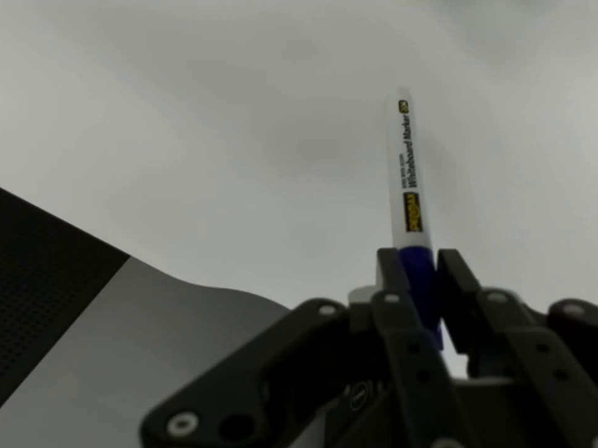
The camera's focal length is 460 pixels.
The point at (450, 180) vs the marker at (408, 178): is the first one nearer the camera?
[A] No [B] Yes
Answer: [A]
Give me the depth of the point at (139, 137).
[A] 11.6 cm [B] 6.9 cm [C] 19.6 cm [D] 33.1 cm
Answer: [D]
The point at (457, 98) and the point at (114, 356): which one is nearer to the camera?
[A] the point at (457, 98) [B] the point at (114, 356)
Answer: [A]
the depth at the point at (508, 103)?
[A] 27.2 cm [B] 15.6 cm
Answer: [A]
